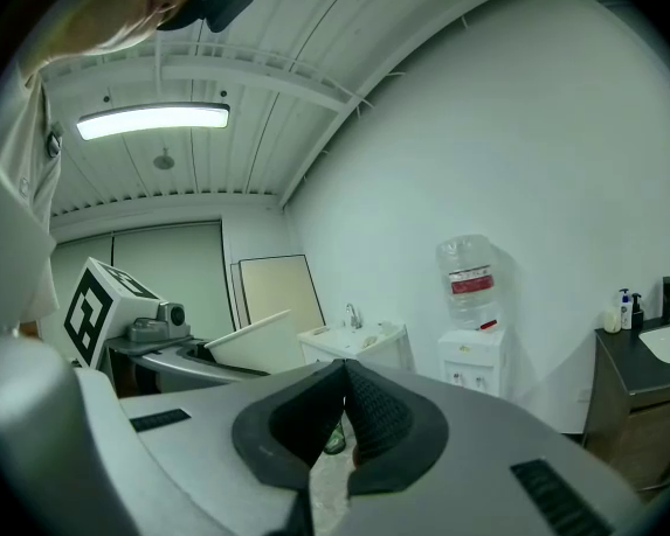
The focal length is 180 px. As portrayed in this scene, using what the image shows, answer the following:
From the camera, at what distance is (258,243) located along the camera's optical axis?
2301mm

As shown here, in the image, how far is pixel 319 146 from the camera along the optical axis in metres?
1.620

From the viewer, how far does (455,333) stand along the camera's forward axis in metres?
0.722

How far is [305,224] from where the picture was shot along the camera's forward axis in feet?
7.407

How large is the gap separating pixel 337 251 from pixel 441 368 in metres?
1.342

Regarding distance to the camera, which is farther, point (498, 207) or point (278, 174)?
point (278, 174)

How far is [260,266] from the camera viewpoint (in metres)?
2.059

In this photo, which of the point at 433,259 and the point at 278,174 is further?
the point at 278,174

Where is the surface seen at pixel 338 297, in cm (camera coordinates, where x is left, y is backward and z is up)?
(-3.6, -184.5, -30.9)

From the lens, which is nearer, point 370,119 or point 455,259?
point 455,259

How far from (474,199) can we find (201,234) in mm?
3028

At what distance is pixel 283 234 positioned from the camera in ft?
8.224

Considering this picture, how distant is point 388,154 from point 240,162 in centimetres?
167.2

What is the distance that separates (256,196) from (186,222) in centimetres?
109.3

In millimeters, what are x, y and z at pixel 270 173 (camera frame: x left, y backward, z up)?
(845, -2102, 1236)

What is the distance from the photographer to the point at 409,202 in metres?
1.071

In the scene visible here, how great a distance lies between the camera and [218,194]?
2.147 m

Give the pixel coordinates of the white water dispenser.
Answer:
(474,350)
